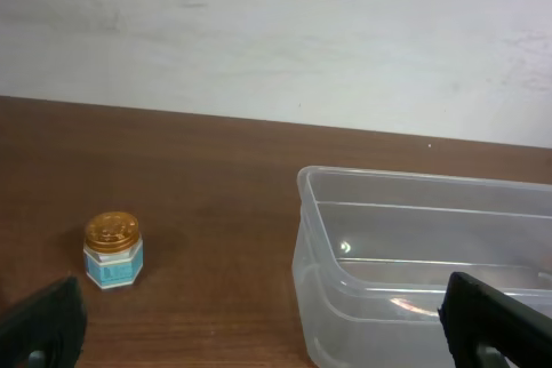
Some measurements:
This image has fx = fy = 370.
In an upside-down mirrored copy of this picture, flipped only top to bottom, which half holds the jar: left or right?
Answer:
left
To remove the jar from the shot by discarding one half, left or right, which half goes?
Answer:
left
